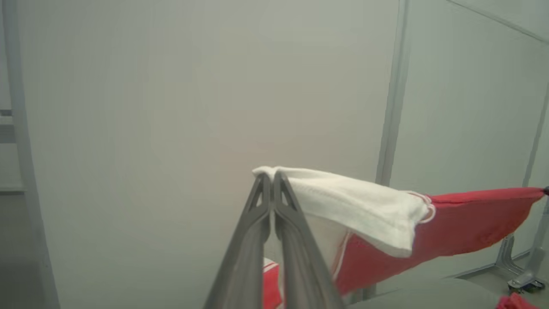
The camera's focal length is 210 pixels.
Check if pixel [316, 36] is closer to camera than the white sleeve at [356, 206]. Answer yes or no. no
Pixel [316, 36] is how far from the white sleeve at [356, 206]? Best guess: 0.409 m.
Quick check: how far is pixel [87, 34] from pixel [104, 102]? Close to 0.109 m.
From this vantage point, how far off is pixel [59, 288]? 0.400 m or so.
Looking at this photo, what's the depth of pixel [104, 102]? 0.349 m.
